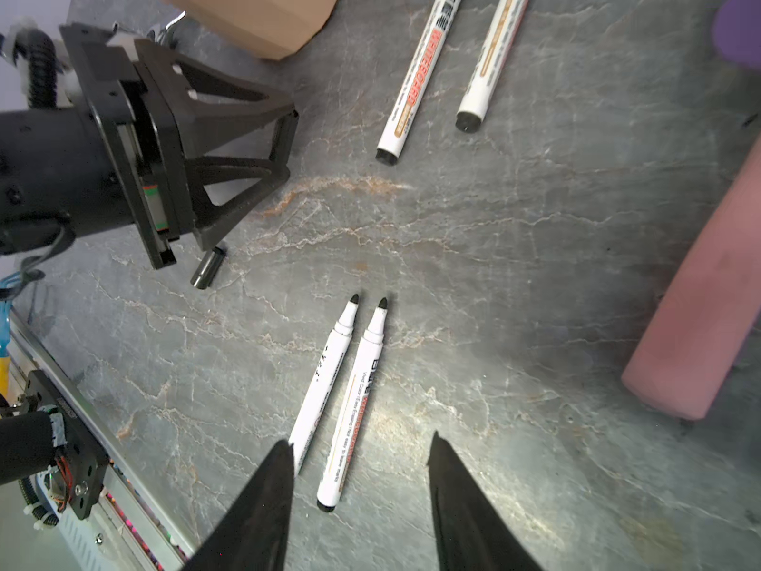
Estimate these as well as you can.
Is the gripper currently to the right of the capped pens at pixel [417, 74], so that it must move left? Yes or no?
no

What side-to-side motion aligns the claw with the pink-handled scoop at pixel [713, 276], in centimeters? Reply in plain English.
From here, 12.6 centimetres right.

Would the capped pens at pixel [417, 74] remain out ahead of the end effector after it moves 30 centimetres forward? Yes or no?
no

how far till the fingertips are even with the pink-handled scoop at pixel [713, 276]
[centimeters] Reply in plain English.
It's 3.7 centimetres.

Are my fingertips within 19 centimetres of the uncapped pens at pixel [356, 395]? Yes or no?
yes

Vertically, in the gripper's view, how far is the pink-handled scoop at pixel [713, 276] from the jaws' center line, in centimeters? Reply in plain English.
Go 3.6 centimetres up.

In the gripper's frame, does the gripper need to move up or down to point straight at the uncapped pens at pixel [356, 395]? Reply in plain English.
You'd move down.

